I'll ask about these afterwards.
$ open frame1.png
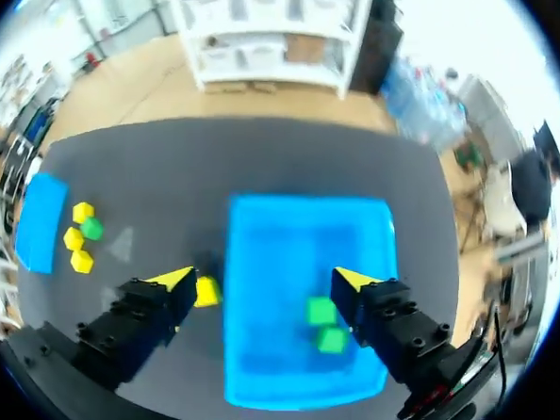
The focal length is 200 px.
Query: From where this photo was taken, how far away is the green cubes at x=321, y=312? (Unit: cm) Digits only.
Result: 19.4
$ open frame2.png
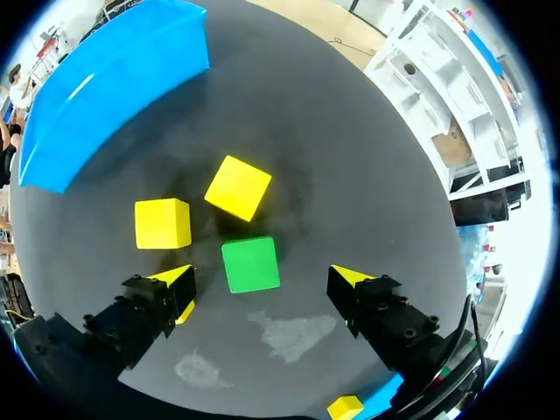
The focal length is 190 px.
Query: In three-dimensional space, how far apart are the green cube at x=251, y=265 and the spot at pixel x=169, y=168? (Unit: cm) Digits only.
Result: 9.5
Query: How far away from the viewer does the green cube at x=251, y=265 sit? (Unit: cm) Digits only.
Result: 9.7
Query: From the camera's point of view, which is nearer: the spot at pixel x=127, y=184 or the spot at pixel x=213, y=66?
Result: spot at pixel x=127, y=184
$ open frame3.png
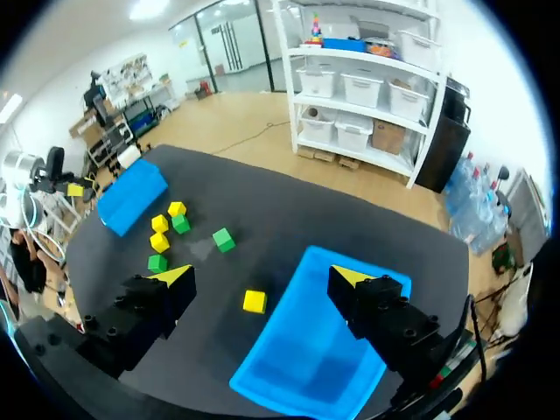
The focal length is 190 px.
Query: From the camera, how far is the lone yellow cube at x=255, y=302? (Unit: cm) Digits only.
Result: 24.8
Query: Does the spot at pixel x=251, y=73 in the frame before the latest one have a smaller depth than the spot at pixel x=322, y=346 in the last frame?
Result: yep
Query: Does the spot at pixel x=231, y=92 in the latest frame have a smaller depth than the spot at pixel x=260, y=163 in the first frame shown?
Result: nope
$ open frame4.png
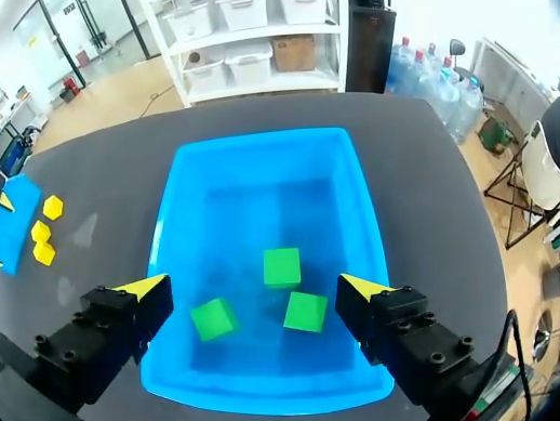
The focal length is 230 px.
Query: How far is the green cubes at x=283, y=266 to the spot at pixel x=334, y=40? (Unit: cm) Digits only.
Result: 152.6
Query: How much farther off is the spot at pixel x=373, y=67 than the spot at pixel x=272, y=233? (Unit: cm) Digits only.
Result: 100.9
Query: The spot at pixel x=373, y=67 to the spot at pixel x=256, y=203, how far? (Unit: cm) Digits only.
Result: 153.1
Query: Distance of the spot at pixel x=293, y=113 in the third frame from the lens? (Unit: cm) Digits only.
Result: 139.5
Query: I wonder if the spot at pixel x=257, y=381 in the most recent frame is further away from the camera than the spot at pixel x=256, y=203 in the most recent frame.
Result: nope
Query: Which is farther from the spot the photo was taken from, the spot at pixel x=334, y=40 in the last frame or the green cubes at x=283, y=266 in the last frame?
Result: spot at pixel x=334, y=40 in the last frame
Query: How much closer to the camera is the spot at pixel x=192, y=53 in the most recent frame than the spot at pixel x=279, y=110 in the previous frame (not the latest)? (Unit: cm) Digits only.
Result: 126.5
